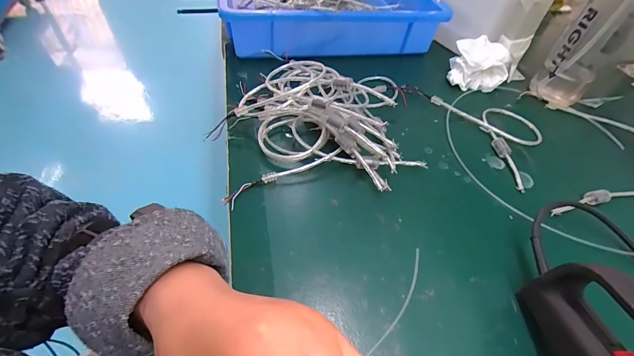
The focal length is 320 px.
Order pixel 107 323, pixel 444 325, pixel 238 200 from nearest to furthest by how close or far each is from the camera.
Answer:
pixel 107 323, pixel 444 325, pixel 238 200

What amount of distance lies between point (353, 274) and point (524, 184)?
257mm

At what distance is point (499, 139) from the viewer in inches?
16.90

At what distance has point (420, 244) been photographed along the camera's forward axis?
333mm

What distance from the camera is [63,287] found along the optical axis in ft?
0.693

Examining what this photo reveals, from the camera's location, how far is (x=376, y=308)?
289 millimetres

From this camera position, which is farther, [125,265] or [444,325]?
[444,325]

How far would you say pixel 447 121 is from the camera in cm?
45.9

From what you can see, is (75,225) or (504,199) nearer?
(75,225)

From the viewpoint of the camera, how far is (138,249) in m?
0.190

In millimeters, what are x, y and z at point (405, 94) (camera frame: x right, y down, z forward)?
(137, -130, 491)

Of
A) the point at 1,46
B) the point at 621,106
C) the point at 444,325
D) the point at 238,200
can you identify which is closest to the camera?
the point at 444,325

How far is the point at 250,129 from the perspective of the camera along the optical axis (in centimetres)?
46.1

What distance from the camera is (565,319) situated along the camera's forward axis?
0.251m

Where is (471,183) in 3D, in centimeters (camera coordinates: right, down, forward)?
(19.3, 0.7, 39.6)

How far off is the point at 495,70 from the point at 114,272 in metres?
0.557

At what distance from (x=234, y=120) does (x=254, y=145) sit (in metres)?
0.041

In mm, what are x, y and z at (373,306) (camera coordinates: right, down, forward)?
(51, 118, 291)

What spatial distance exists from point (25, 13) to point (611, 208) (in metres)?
2.616

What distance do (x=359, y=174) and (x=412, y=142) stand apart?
99 millimetres

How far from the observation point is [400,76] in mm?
556

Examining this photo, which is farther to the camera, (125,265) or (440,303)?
(440,303)

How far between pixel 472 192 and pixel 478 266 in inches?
3.85
